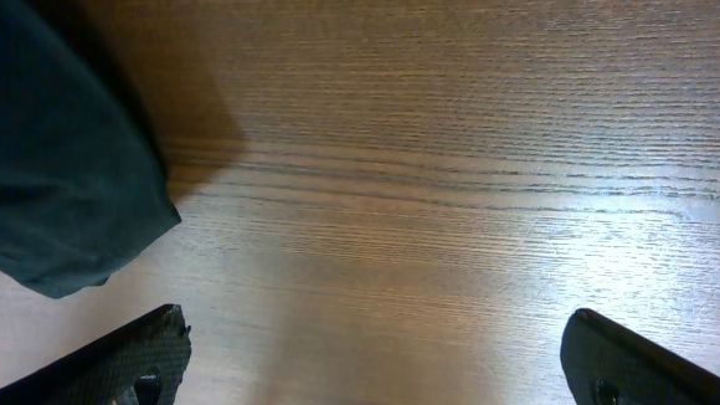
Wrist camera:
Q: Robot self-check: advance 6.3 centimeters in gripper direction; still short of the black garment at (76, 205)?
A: yes
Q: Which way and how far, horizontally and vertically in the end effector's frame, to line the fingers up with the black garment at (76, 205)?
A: left 6.2 inches, then down 1.1 inches
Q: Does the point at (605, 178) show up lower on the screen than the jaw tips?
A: no
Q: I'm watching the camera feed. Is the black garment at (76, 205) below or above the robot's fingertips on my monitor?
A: above
